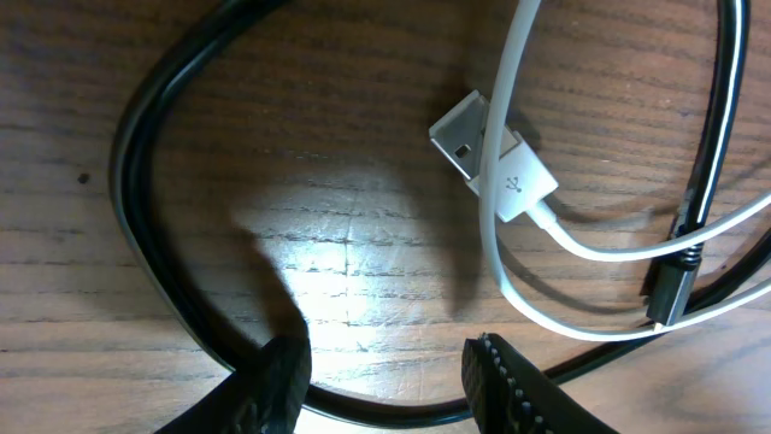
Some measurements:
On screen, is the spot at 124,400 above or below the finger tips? Below.
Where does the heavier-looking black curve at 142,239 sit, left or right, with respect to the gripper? Left.
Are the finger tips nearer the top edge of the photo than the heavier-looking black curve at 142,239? No.
